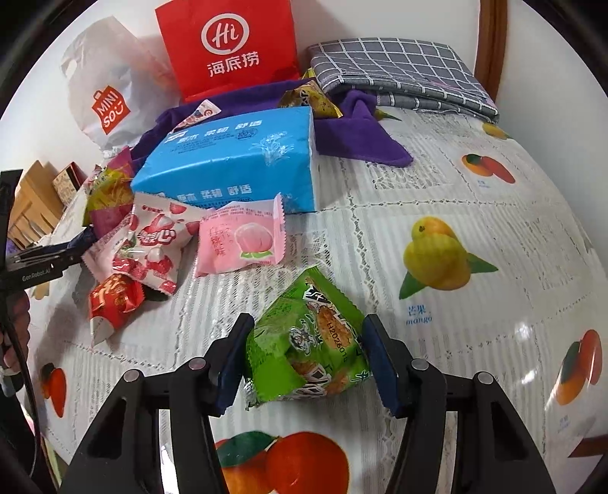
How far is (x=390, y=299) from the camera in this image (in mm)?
133

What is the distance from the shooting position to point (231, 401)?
0.235 ft

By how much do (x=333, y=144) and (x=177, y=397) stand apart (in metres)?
0.23

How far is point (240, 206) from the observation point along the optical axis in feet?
0.49

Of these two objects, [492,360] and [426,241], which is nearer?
[492,360]

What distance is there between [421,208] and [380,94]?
226 mm

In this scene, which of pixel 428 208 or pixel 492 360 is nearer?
pixel 492 360

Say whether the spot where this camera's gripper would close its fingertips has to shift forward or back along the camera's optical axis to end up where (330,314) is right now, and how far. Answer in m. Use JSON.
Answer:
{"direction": "back", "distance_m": 0.021}

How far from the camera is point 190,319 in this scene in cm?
13.6

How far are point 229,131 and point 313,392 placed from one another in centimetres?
18.4

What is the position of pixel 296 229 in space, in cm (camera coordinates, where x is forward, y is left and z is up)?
(17.1, 0.9, 2.1)

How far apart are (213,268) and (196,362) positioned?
0.09 metres

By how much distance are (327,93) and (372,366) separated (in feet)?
1.09

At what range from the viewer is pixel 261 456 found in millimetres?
89

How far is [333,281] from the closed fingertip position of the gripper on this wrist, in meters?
0.03

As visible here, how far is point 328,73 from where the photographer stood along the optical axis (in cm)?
26.8

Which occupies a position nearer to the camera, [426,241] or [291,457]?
[291,457]

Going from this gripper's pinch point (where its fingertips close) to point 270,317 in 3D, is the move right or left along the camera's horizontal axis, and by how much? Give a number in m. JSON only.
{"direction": "left", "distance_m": 0.018}

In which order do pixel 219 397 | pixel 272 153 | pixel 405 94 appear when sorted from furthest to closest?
pixel 405 94 → pixel 272 153 → pixel 219 397

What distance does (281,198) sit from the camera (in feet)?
0.54

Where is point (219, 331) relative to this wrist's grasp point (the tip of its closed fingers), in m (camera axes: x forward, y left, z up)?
(0.000, 0.055, -0.007)

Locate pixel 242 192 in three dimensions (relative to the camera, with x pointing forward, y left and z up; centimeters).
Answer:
(16.2, 4.8, 4.8)

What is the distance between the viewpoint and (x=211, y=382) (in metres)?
0.07

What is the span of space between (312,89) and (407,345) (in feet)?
0.96

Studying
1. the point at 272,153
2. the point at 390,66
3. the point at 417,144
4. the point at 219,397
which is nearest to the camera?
the point at 219,397

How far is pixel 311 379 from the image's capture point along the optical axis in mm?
86

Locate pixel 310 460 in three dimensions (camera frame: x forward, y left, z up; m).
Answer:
(0.087, -0.001, -0.103)
